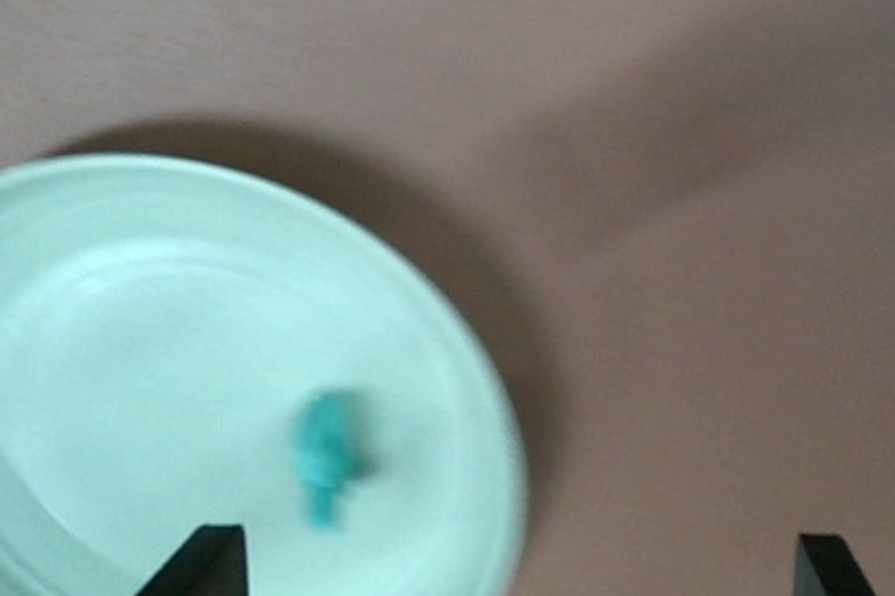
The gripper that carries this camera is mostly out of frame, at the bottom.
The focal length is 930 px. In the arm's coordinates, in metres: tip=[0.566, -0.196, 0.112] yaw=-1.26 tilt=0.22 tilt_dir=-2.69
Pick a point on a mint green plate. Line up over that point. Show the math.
Mint green plate: at (72, 367)
Where the gripper would land: (534, 315)
Error right in the image ≈ -0.138 m
Error up in the image ≈ -0.011 m
Image right, in the arm's axes = (cos(yaw), sin(yaw)) = (cos(-1.26), sin(-1.26)) = (0.306, -0.952)
Image up, in the arm's axes = (-sin(yaw), cos(yaw)) = (0.952, 0.306)
Move = error right · image right + error up · image up = -0.138 · (0.306, -0.952) + (-0.011) · (0.952, 0.306) = (-0.053, 0.128) m
Goal = tip + move = (0.566, -0.196) + (-0.053, 0.128) = (0.513, -0.068) m
Distance to move = √((-0.053)² + 0.128²) = 0.139 m
Lined up already (within 0.02 m)? 0.139 ≥ 0.02, so no
